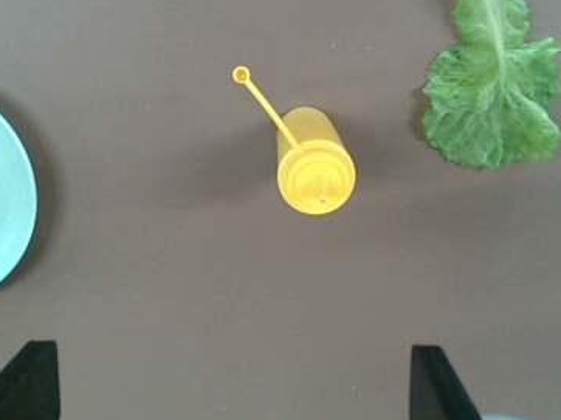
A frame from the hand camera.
Q1. If the right side of the image is trimmed away right up to the gripper, is the green lettuce leaf removed?
A1. yes

Q2. If the yellow squeeze bottle at [315, 168] is towed to the right on screen, is it being pulled toward the green lettuce leaf?
A2. yes

Q3. Using the usual image convention with the origin at the top-left corner, which has a smaller row index: the yellow squeeze bottle at [315, 168] or the green lettuce leaf?
A3. the green lettuce leaf

Q4. If y counts upward from the bottom of the image, does min(y of the yellow squeeze bottle at [315, 168], y of the green lettuce leaf) equal the y of the yellow squeeze bottle at [315, 168]?
A4. yes

